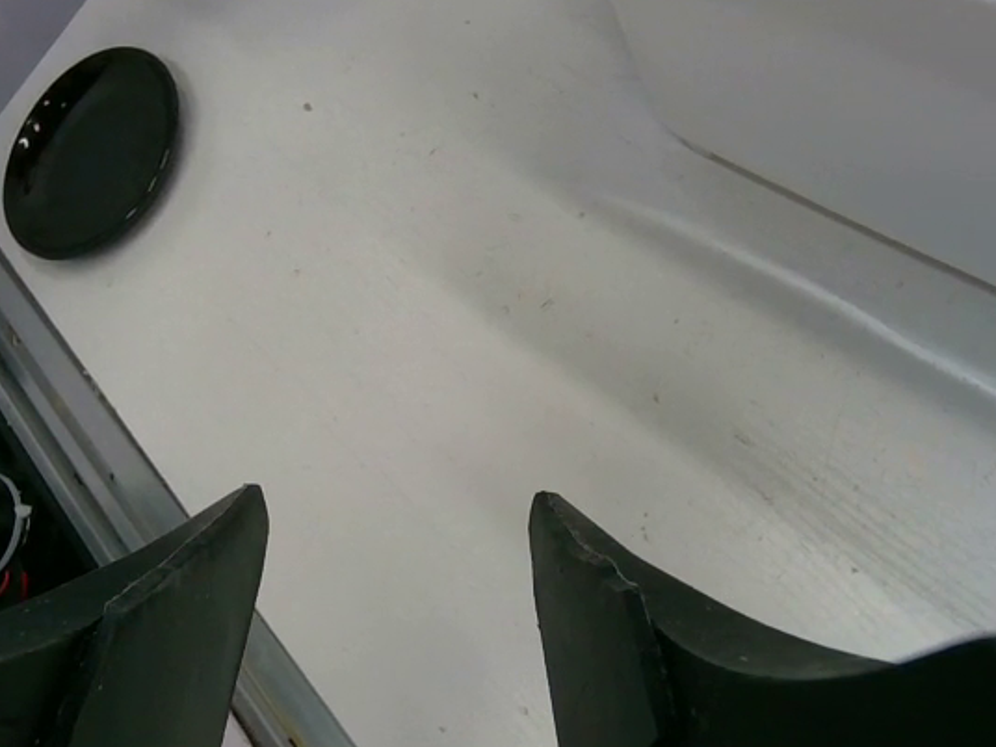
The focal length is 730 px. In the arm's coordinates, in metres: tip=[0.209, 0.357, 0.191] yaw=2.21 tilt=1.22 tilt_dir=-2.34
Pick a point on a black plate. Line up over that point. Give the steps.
Black plate: at (93, 149)
Spot straight below the gripper: (580, 582)
Offset right in the picture ≈ -0.303 m
Offset up in the picture ≈ 0.288 m
Picture right, in the arm's axes = (cos(yaw), sin(yaw)) = (cos(2.21), sin(2.21)) = (-0.597, 0.803)
Picture up, in the arm's axes = (-sin(yaw), cos(yaw)) = (-0.803, -0.597)
Move = offset right × picture right + offset up × picture up = -0.303 × (-0.597, 0.803) + 0.288 × (-0.803, -0.597) = (-0.050, -0.415) m
Goal = tip + move = (0.209, 0.357) + (-0.050, -0.415) = (0.159, -0.058) m
Length of the move = √((-0.050)² + (-0.415)²) = 0.418 m
Already lined up (within 0.02 m)? 0.418 ≥ 0.02, so no
